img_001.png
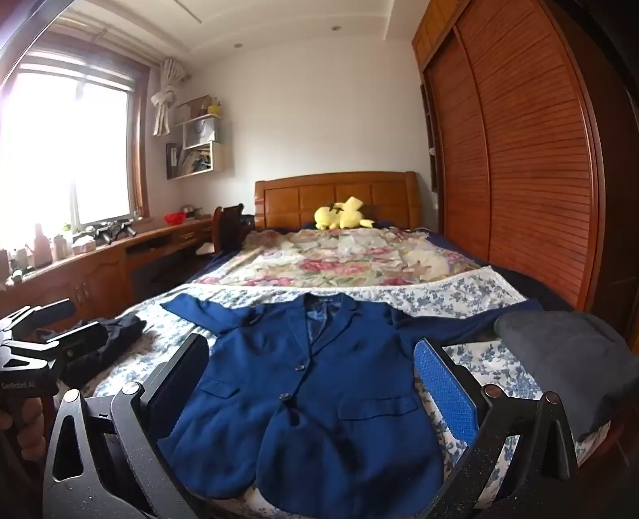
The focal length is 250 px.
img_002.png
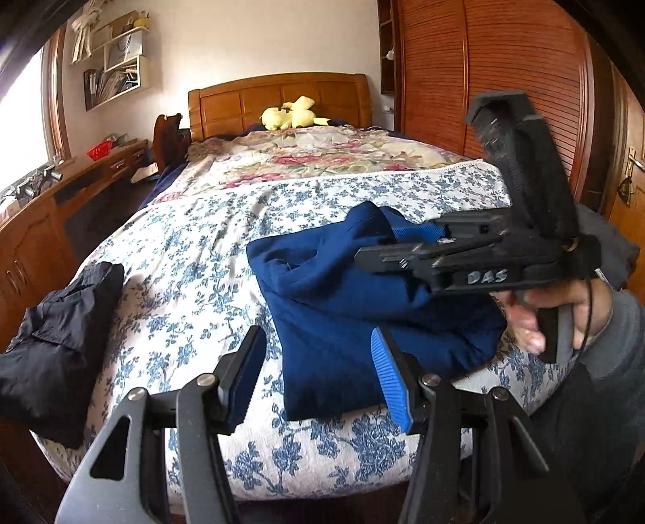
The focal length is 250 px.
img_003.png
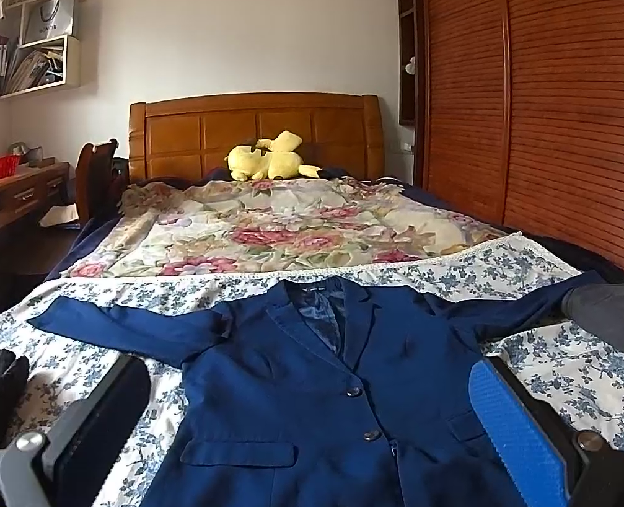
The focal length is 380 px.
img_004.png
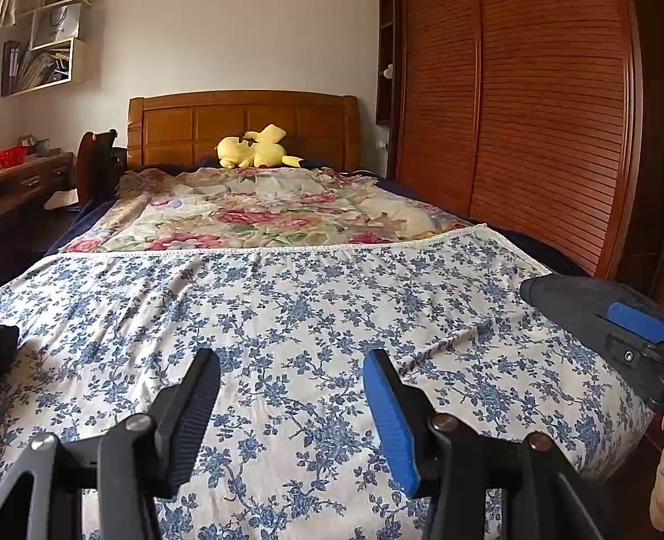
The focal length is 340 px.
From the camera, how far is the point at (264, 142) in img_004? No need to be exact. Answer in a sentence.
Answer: It's 1.8 m away.
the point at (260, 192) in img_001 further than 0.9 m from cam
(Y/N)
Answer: Y
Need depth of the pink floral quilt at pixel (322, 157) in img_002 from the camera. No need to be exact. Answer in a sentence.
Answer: Its depth is about 1.1 m.
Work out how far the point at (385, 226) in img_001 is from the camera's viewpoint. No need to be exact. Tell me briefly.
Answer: Roughly 1.9 m.
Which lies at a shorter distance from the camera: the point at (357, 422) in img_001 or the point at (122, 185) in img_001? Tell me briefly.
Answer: Should be the point at (357, 422) in img_001.
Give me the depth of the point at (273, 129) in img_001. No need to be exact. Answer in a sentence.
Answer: That's 2.1 m.
